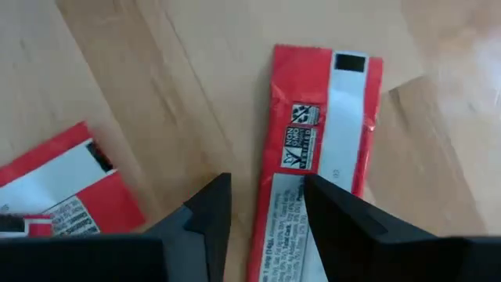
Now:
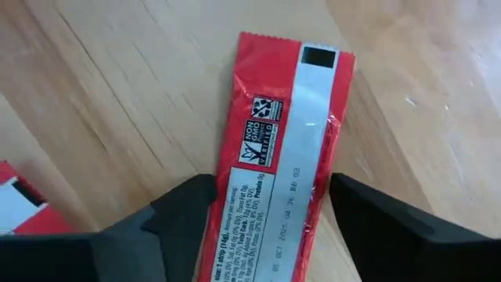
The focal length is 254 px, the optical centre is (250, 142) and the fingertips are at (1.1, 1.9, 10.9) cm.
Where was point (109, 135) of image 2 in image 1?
[182, 112]
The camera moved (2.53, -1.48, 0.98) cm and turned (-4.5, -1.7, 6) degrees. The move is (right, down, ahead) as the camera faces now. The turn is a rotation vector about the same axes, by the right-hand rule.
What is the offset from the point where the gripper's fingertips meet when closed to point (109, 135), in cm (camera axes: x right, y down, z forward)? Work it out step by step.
In image 1: (182, 112)
Lens distortion: small
Corrected for the turn = (182, 112) rotated by (4.5, 1.7, -6) degrees = (185, 99)
Disparity in x = 185 - 109 = 76 px
Pixels from centre = 185 - 250 = -65 px
Depth = (focal length * move right - pixels from centre * move ahead) / disparity = (254 * 2.53 - (-65) * 0.98) / 76 = (642.62 - (-63.7)) / 76 = 706.32 / 76 = 9.3 cm
Right of the camera = (x - centre x) * depth / focal length = (109 - 250) * 9.3 / 254 = -5.2 cm
Down from the camera = (y - centre y) * depth / focal length = (135 - 142) * 9.3 / 254 = -0.3 cm
Offset = (right, down, depth) - fingertips = (-5.2, -0.3, 9.3) - (1.1, 1.9, 10.9) = (-6.3, -2.2, -1.6) cm
Is that point where the fingertips would close? no
